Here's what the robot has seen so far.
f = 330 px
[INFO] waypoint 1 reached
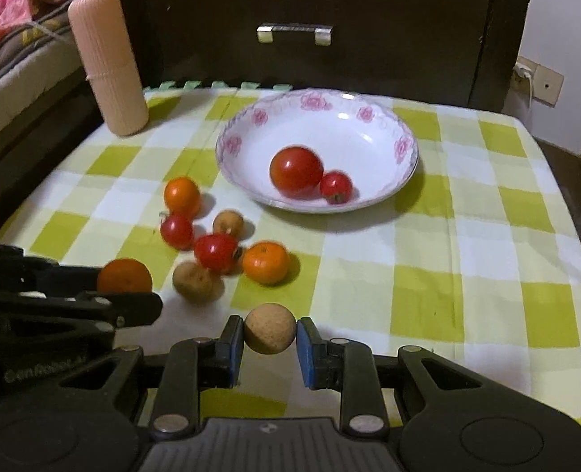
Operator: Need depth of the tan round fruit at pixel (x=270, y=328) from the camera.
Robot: 13.2 centimetres
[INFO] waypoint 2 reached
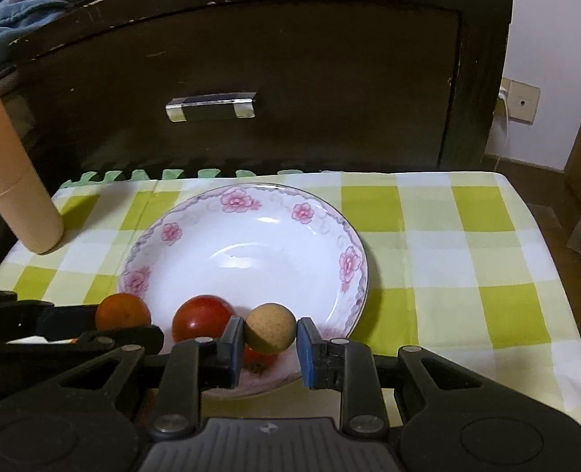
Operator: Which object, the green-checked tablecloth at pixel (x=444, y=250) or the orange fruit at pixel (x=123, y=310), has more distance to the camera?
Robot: the green-checked tablecloth
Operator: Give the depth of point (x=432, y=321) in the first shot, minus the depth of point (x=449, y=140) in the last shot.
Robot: -7.6 centimetres
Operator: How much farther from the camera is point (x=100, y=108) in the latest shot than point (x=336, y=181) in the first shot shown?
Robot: 6.4 centimetres
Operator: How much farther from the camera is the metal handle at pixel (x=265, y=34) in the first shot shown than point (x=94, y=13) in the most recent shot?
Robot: 11.8 centimetres
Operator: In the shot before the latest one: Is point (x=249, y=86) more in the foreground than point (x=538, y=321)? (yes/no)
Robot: no
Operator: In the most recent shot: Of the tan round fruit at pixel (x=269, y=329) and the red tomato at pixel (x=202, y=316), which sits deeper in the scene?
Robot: the red tomato
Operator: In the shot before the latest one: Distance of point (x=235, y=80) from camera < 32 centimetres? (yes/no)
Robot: no
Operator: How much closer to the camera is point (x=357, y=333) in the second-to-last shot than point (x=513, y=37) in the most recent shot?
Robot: 27.0 centimetres
